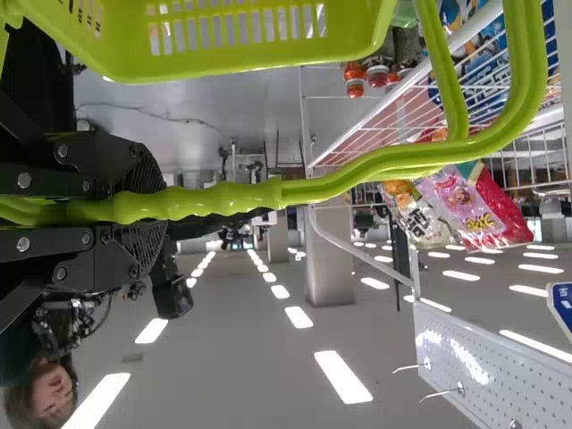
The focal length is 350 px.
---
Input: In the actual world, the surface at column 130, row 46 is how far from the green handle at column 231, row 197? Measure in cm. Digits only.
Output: 22.5
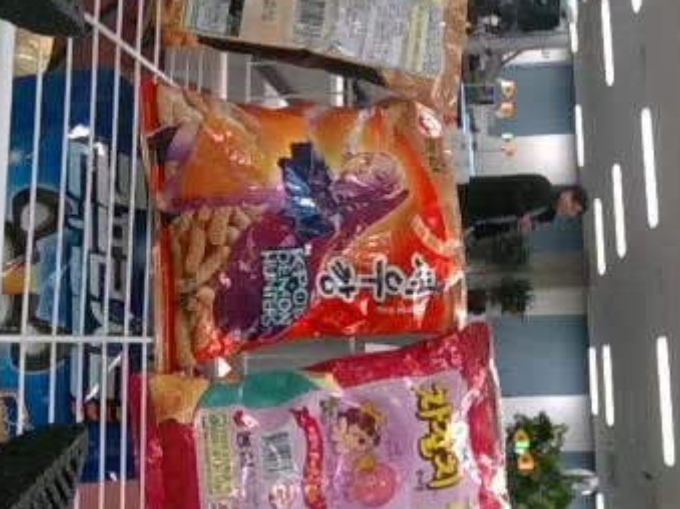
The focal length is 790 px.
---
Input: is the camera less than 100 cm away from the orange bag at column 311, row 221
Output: Yes
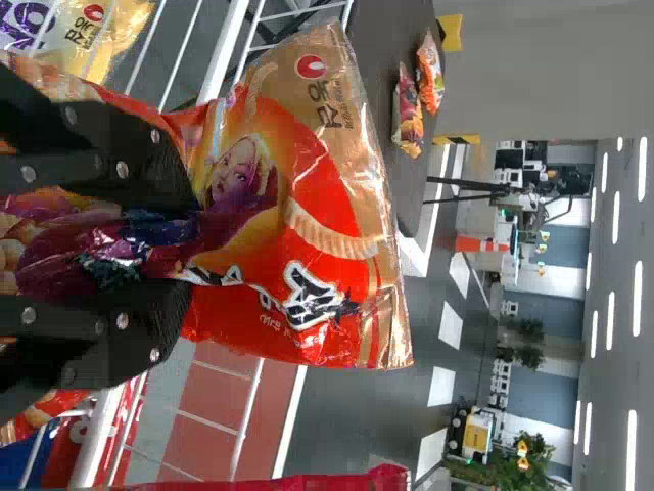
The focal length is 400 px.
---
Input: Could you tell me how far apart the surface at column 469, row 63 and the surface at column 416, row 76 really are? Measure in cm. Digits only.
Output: 64.2
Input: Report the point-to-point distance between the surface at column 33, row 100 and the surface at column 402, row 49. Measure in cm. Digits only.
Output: 117.3
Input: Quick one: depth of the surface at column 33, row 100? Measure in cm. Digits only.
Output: 10.2
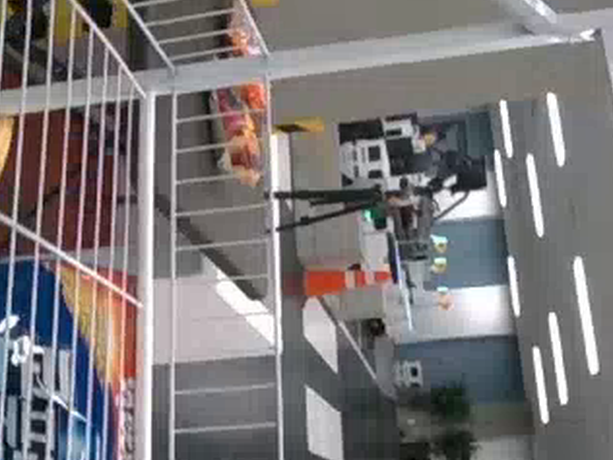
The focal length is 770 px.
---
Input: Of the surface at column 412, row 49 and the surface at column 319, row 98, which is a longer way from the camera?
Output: surface at column 319, row 98
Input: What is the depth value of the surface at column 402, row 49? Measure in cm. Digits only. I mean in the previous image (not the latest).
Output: 112.4
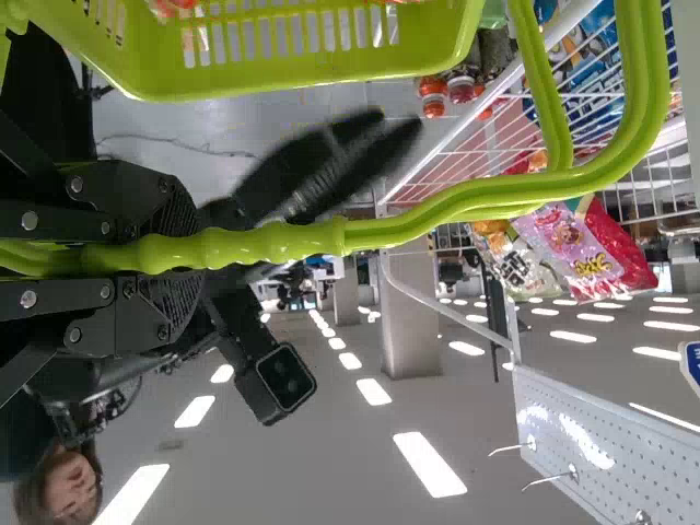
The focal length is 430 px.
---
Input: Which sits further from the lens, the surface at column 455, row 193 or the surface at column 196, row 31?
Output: surface at column 196, row 31
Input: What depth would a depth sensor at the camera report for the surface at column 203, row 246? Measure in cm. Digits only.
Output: 13.5
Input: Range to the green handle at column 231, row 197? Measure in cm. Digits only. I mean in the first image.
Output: 14.8
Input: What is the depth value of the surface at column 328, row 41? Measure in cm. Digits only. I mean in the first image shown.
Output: 29.4
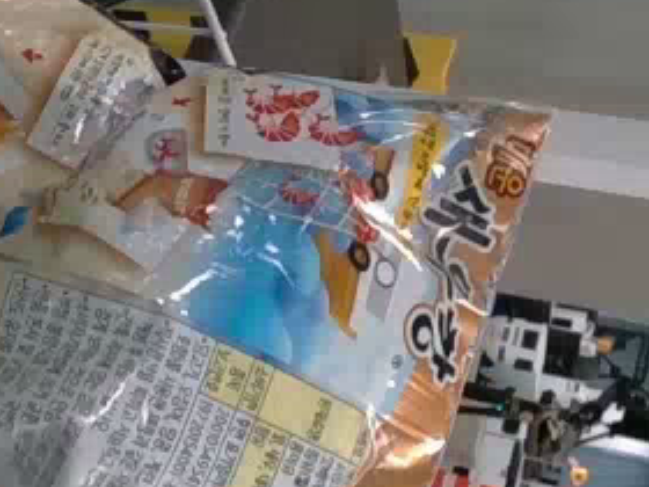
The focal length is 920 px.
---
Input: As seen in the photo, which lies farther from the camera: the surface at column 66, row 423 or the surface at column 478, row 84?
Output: surface at column 478, row 84
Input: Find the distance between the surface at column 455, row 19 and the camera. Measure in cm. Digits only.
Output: 175.3
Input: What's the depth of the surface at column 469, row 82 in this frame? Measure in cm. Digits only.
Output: 175.5
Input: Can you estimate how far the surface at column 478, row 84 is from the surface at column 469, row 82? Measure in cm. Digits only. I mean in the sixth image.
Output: 1.8
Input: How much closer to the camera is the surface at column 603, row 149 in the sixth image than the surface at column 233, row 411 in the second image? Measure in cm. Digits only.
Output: 22.4
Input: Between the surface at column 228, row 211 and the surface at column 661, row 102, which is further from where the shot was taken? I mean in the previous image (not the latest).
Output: surface at column 228, row 211
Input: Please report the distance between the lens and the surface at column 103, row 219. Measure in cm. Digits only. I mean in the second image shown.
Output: 52.1
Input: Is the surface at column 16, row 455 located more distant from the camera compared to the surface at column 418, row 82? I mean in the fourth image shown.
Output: No
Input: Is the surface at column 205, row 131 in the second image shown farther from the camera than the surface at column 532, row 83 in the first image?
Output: Yes
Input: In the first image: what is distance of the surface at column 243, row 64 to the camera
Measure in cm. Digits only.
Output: 30.4
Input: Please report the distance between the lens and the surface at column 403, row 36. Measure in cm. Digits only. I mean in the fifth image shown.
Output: 32.5
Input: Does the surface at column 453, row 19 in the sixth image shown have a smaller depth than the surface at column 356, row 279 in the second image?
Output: No
